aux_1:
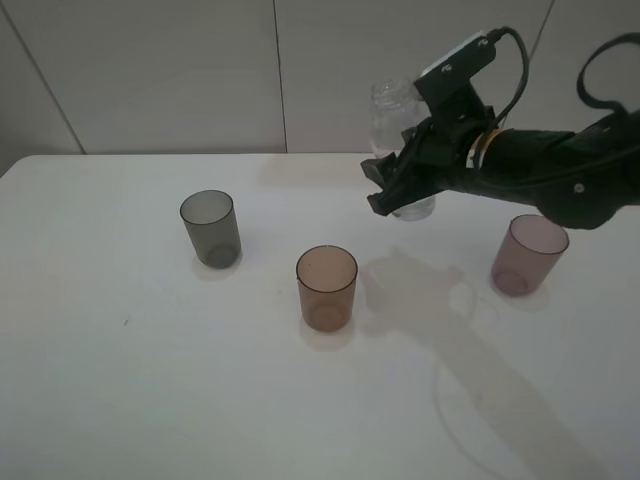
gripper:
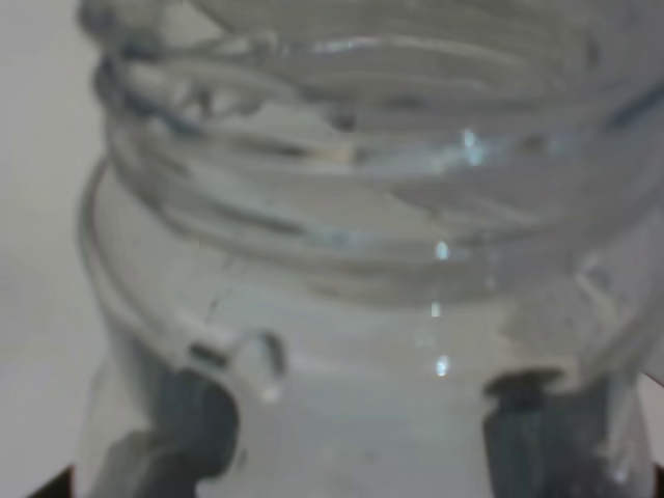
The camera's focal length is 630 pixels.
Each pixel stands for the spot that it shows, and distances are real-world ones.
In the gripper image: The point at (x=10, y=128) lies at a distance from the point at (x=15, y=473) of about 8 inches.
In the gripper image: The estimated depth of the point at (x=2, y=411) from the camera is 11 inches.
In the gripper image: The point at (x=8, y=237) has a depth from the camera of 13 inches.
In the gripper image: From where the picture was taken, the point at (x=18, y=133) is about 15 inches away.
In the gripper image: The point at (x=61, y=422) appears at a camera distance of 11 inches.
